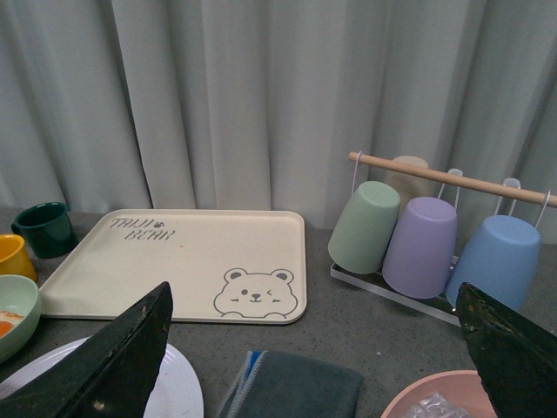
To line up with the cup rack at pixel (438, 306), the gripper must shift right.
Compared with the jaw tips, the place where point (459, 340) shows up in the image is lower.
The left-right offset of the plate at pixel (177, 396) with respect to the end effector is 4.3 inches left.
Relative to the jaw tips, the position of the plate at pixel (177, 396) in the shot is lower.
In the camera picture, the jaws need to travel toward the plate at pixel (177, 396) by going down.
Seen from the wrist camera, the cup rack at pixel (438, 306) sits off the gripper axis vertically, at 10.4 inches down.
